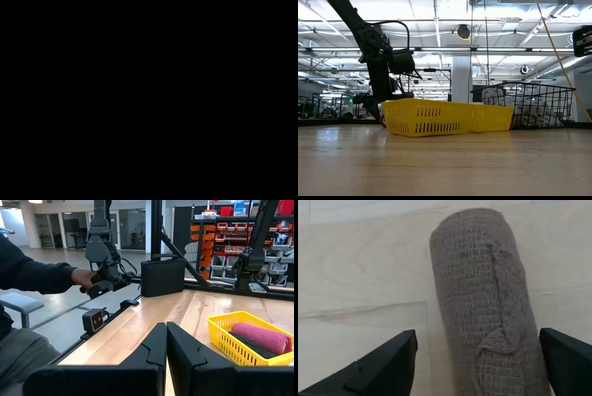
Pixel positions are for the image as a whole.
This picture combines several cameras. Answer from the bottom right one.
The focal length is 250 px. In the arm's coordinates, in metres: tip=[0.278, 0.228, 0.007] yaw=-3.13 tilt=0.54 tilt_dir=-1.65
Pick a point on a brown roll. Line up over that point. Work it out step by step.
Brown roll: pixel (492, 318)
Spot straight below the gripper: (478, 337)
Offset right in the picture ≈ 0.003 m
Offset up in the picture ≈ 0.006 m
Picture right, in the arm's axes = (cos(yaw), sin(yaw)) = (cos(-3.13), sin(-3.13)) = (-1.000, -0.012)
Picture up, in the arm's axes = (-sin(yaw), cos(yaw)) = (0.012, -1.000)
Move = offset right · picture right + offset up · picture up = 0.003 · (-1.000, -0.012) + 0.006 · (0.012, -1.000) = (-0.003, -0.006) m
New position = tip + move = (0.278, 0.228) + (-0.003, -0.006) = (0.275, 0.222) m
Distance to move = √((-0.003)² + (-0.006)²) = 0.007 m
Lined up already (within 0.02 m)? 0.007 < 0.02, so yes
